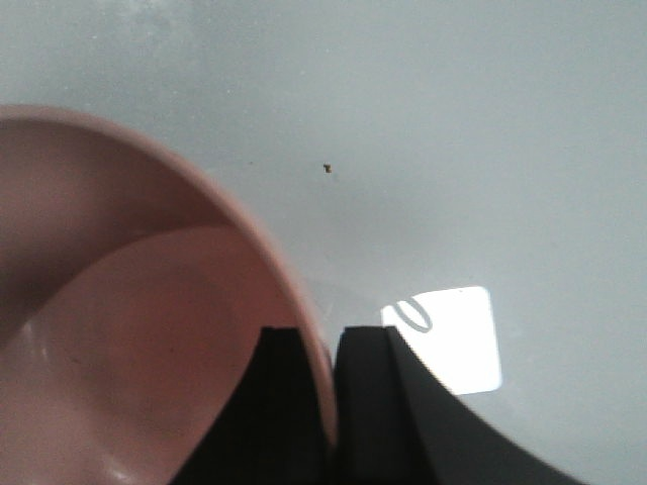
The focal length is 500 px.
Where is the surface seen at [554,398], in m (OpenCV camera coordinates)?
(0.104, 0.075, 0.224)

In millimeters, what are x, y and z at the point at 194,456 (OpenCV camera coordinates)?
(-18, 32, 71)

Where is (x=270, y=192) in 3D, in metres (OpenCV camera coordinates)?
(-0.022, -0.017, 0.217)

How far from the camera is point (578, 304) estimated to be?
0.729 ft

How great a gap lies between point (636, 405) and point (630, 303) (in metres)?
0.05

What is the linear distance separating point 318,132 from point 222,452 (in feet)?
0.55

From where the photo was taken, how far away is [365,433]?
0.255 ft

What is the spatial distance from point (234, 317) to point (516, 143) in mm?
143

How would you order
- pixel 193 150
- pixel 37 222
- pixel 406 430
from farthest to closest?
pixel 193 150
pixel 37 222
pixel 406 430

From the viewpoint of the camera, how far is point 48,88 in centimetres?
21.8

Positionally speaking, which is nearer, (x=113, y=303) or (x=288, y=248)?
(x=113, y=303)

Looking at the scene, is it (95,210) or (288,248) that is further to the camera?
(288,248)

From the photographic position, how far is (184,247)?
16.6 centimetres

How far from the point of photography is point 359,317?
22.4cm

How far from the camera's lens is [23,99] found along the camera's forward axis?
219 millimetres

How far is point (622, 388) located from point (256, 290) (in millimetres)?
173

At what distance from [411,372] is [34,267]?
12.5 centimetres

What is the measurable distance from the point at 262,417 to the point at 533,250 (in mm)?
178

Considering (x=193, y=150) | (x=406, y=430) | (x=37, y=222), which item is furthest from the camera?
(x=193, y=150)

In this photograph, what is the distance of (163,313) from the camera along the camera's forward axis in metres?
0.16

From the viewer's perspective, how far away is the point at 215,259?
167mm

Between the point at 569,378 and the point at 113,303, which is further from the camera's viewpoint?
the point at 569,378

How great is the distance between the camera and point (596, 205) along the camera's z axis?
220 millimetres
